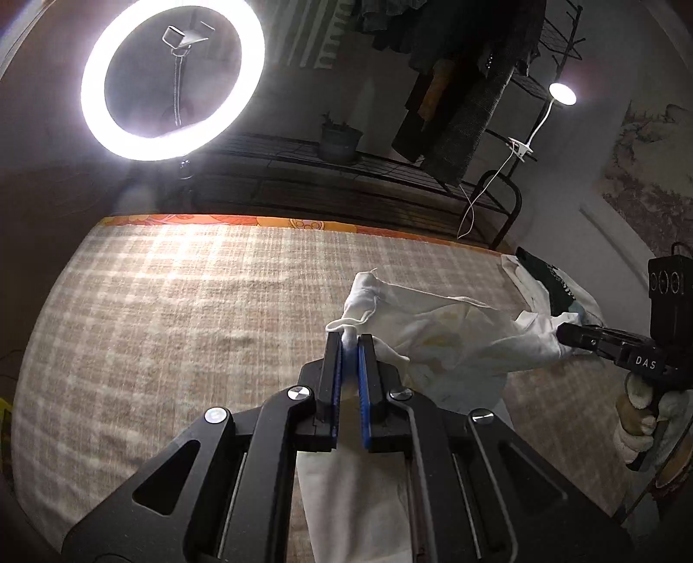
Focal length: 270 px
- What's the distance to pixel (280, 241) from the camera position?
- Maybe 36.7 cm.
- What is the depth value of pixel (263, 328)?
- Roughly 26.2 cm from the viewpoint.
- What's the 3D distance pixel (400, 105) to pixel (513, 297)?
- Straight line: 115.9 cm.
- Which is at a greater distance from the camera, pixel (184, 217) or pixel (400, 105)?
- Pixel (400, 105) is further away.
- Pixel (513, 297) or pixel (293, 283), farther from camera?
- Looks like pixel (513, 297).
